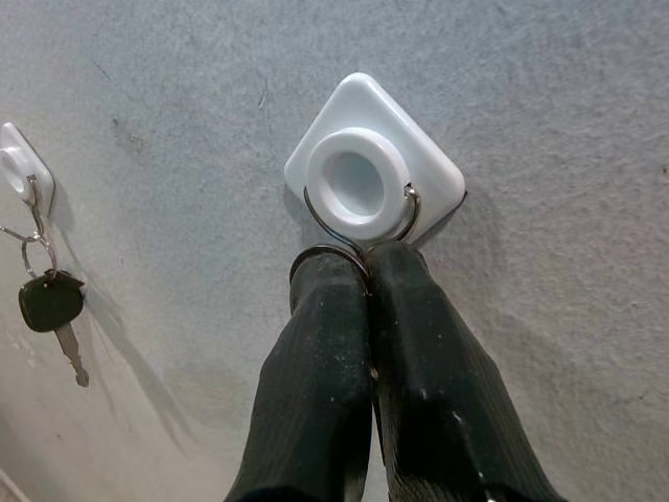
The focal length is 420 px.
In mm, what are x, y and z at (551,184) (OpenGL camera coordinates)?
(46, 12, -87)

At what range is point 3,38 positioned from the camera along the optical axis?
7.50 inches

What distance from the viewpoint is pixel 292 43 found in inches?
4.25

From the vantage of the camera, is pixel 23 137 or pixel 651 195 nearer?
pixel 651 195

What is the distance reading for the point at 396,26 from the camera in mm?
92

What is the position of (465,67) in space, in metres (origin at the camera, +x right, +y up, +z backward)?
(0.028, 0.037, -0.087)

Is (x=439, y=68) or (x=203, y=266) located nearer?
(x=439, y=68)

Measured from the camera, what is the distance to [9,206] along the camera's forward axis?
0.877 feet

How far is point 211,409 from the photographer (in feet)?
0.735

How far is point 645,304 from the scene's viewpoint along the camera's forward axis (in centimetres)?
8.8

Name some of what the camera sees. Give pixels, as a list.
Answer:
- thin key ring (332,248)

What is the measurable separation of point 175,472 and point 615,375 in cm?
30.7

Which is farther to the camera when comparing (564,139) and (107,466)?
(107,466)

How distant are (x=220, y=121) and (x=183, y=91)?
1.8 centimetres

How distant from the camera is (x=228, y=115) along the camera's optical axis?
0.131m

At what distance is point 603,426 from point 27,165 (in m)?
0.271

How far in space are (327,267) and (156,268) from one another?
124 millimetres

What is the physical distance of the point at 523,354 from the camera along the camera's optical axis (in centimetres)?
10.8
